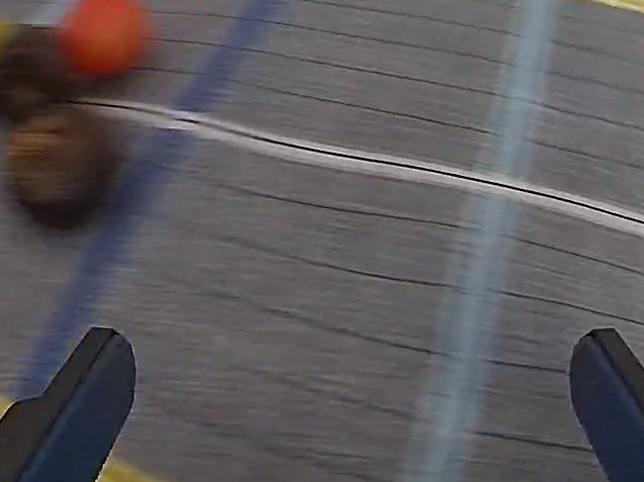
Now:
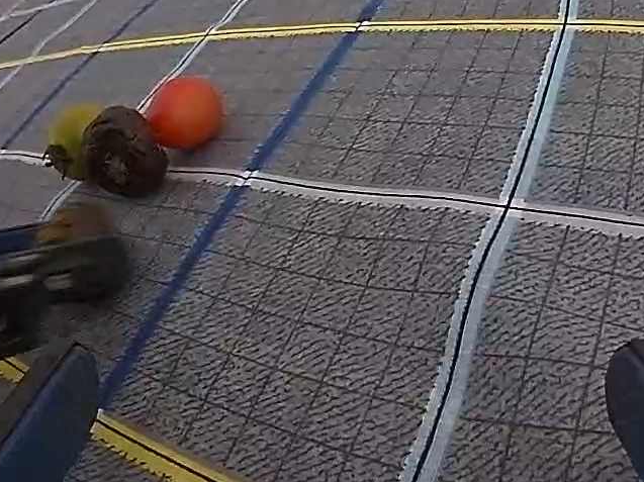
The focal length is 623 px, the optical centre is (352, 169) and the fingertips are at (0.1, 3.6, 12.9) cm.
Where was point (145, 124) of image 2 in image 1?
[59, 48]
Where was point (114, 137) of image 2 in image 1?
[25, 64]
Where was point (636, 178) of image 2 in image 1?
[629, 169]
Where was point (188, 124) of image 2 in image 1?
[111, 49]
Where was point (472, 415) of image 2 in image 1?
[482, 429]
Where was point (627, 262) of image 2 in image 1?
[629, 264]
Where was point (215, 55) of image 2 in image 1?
out of view
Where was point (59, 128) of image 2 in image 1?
out of view
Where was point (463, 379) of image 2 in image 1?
[467, 388]
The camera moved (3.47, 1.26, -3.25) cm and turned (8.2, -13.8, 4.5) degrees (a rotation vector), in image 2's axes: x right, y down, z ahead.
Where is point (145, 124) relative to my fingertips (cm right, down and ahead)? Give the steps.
Match in image 1: (59, 48)
Lens distortion: too large to triangulate
Estimated depth ≈ 24.4 cm
Right of the camera ≈ -8.5 cm
Down from the camera ≈ -1.8 cm
From the fingertips = (right, down, depth) − fingertips = (-8.5, -1.8, 24.4) − (0.1, 3.6, 12.9) = (-8.6, -5.4, 11.5) cm
If I closed now, would that point be between the fingertips? no
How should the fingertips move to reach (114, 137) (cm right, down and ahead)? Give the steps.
Match in image 1: (25, 64)
Lens distortion: too large to triangulate
Estimated depth ≈ 23.9 cm
Right of the camera ≈ -9.6 cm
Down from the camera ≈ -1.3 cm
From the fingertips = (right, down, depth) − fingertips = (-9.6, -1.3, 23.9) − (0.1, 3.6, 12.9) = (-9.7, -4.9, 11.0) cm
If I closed now, would that point be between the fingertips? no
